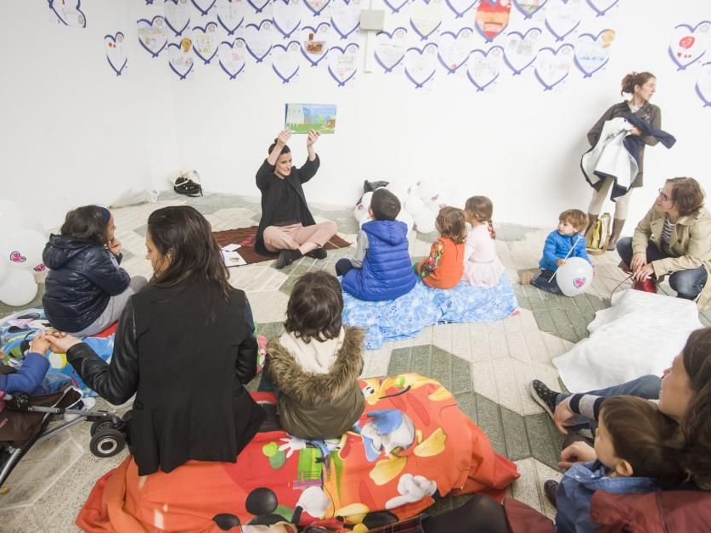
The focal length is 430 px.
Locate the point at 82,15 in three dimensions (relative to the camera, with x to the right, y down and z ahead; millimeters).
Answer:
(-2752, -2534, 4374)

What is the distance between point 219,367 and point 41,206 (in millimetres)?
3884

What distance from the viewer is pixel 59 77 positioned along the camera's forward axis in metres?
4.21

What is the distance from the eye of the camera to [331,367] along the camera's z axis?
5.34 feet

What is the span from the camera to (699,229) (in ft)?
9.96

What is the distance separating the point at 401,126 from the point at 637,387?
13.0ft

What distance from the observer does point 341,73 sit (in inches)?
201

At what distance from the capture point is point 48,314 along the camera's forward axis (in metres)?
2.36

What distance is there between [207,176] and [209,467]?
4978 mm

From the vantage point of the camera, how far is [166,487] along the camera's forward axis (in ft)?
5.19

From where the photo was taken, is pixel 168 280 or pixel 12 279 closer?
pixel 168 280

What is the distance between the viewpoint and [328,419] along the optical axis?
5.51ft

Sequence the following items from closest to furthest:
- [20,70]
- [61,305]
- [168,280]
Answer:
[168,280]
[61,305]
[20,70]

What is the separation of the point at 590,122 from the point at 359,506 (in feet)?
15.5

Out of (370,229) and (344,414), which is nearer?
(344,414)

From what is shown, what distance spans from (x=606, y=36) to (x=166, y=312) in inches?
198

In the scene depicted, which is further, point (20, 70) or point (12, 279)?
point (20, 70)

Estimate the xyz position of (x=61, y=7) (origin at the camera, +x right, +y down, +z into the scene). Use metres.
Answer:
(-2.78, -2.46, 4.10)

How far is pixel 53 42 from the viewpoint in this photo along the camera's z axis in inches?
161

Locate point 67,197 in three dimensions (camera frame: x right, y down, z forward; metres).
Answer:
(-2.99, -0.72, 4.51)

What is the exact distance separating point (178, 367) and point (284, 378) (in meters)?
0.37

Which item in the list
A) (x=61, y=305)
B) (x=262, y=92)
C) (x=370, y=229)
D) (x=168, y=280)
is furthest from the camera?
(x=262, y=92)

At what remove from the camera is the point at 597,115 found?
15.4 feet
